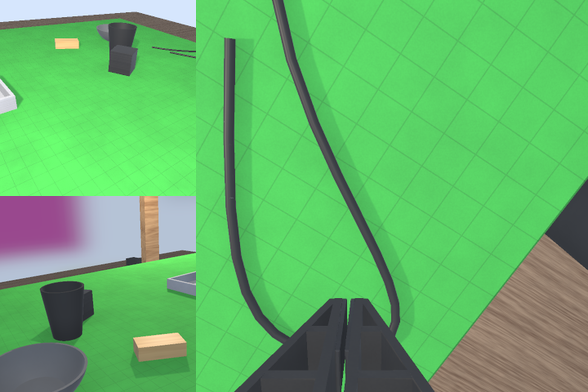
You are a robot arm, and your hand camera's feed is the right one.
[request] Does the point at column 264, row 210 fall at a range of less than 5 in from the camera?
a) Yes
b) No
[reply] b
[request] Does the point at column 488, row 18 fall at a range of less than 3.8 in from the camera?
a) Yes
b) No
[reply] b
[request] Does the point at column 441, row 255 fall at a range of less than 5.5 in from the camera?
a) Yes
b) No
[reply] b
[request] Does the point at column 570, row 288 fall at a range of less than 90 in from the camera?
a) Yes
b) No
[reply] a
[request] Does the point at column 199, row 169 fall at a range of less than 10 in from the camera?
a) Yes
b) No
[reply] a
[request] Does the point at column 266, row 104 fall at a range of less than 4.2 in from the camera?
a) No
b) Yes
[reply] a
